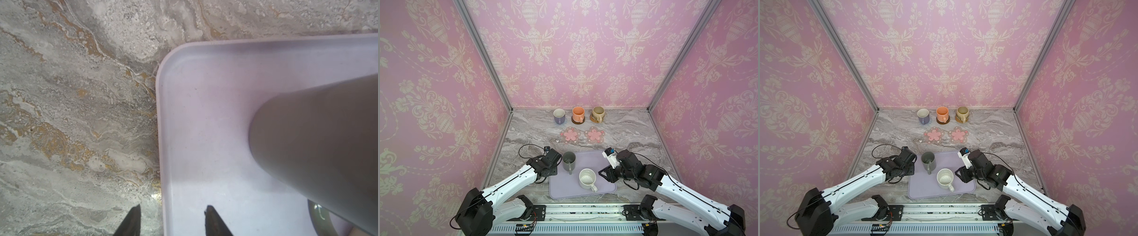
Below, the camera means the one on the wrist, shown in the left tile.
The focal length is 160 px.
(1) Estimate the true distance between the spot at pixel 67,146 and the grey cup located at 327,144. No need to be exact.
Solution: 19 cm.
(2) closer to camera: the spot at pixel 67,146 or the grey cup located at 327,144?
Solution: The grey cup located at 327,144.
(3) Looking at this photo, what's the depth of the spot at pixel 241,162? No need to be exact.
Solution: 16 cm.
(4) Of the two, the spot at pixel 340,159 and the spot at pixel 61,68, which is closest to the camera?
Solution: The spot at pixel 340,159.
(5) depth from camera for the spot at pixel 41,51
No need to be exact.
Solution: 14 cm.
